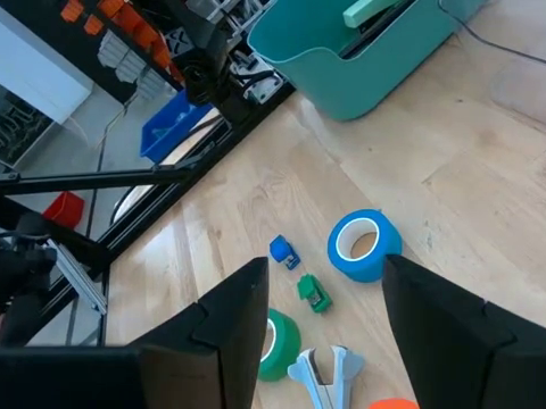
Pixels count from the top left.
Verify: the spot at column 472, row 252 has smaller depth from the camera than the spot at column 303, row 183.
yep
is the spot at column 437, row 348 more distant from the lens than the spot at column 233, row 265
nope
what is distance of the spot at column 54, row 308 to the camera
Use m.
0.696 m
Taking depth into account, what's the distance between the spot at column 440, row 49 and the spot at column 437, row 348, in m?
0.440 m
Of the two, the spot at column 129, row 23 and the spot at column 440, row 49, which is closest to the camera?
the spot at column 440, row 49
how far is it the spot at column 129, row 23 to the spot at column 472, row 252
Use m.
2.647 m
